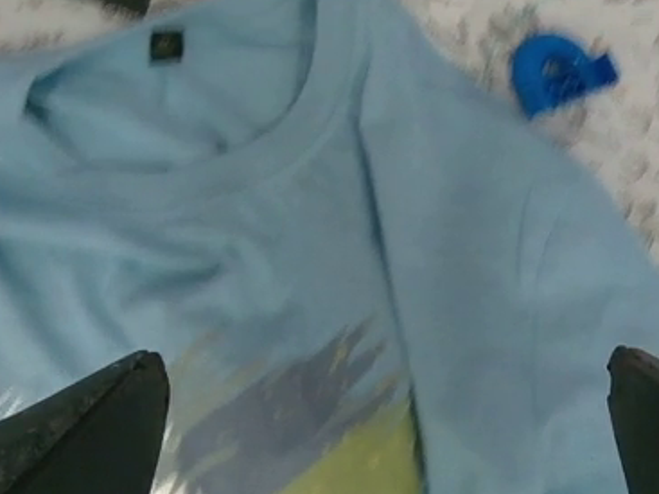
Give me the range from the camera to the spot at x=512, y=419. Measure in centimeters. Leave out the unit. 34
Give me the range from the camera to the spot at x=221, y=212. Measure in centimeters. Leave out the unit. 36
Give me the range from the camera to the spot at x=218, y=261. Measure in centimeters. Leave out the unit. 36
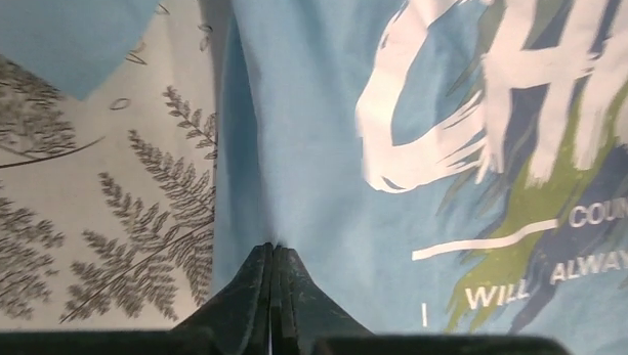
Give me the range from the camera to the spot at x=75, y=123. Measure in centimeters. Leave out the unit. 14
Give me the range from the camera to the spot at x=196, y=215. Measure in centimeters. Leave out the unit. 16
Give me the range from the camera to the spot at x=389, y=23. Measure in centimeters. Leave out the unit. 19
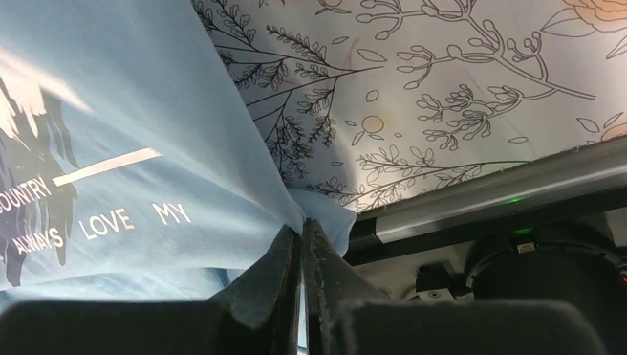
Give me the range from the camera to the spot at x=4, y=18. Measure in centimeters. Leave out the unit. 17
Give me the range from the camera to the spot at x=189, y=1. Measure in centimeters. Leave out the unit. 14
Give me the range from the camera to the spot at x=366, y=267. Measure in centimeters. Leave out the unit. 22
